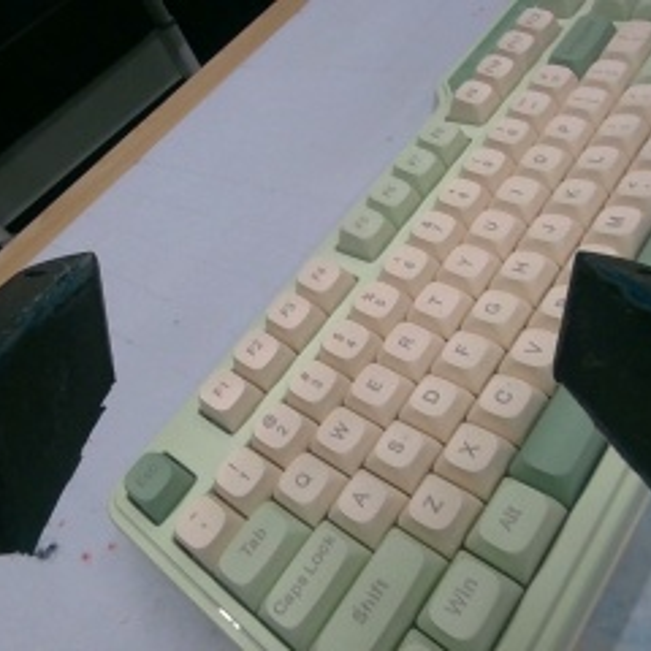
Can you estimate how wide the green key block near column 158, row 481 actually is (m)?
Something like 0.019 metres.
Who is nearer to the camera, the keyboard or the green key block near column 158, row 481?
Pretty sure it's the keyboard.
